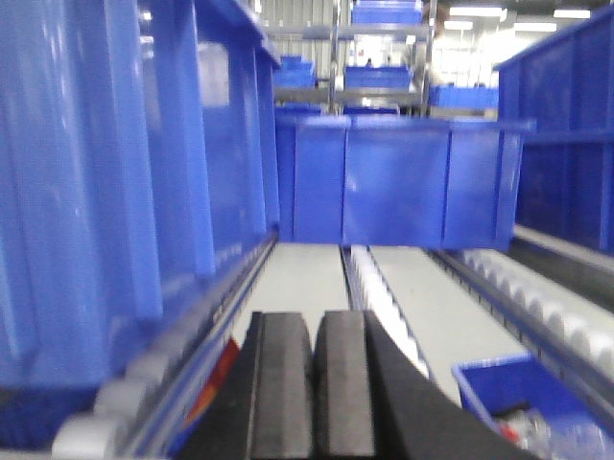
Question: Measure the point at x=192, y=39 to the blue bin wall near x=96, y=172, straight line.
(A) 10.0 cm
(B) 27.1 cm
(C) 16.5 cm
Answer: (A) 10.0 cm

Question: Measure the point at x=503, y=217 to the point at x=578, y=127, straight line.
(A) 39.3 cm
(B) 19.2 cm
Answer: (B) 19.2 cm

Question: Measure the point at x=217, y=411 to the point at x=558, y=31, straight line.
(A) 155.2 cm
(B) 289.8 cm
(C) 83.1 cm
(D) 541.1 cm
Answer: (C) 83.1 cm

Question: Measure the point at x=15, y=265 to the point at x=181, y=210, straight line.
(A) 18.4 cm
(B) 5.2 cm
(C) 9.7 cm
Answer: (C) 9.7 cm

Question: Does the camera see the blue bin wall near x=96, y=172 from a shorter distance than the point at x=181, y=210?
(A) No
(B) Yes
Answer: (B) Yes

